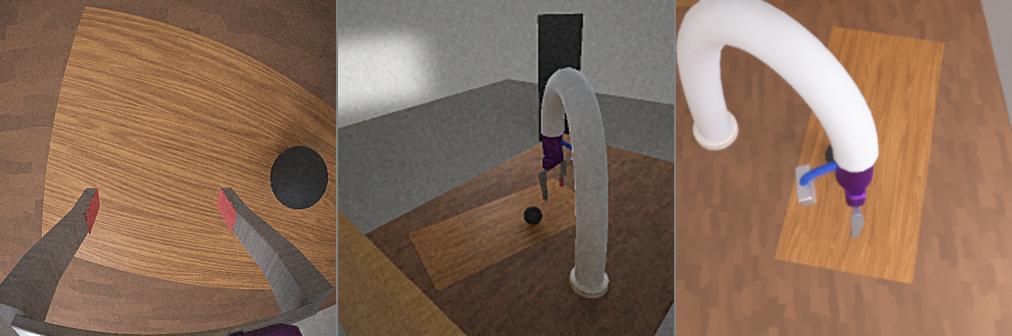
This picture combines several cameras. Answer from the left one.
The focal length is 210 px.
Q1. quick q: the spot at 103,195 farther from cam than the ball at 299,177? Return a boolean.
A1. true

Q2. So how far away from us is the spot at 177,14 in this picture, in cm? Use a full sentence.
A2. The depth of the spot at 177,14 is 14.1 centimetres.

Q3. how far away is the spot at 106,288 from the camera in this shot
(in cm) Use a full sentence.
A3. From the viewpoint of this photo, the spot at 106,288 is 24.4 centimetres away.

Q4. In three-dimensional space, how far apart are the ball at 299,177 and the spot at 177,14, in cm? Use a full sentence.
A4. A straight line from the ball at 299,177 to the spot at 177,14 would be 16.2 centimetres long.

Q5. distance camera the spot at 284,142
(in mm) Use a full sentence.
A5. The camera is separated from the spot at 284,142 by 185 millimetres.

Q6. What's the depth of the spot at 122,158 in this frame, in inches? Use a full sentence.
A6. Looking through the camera, the spot at 122,158 is about 7.1 inches away.

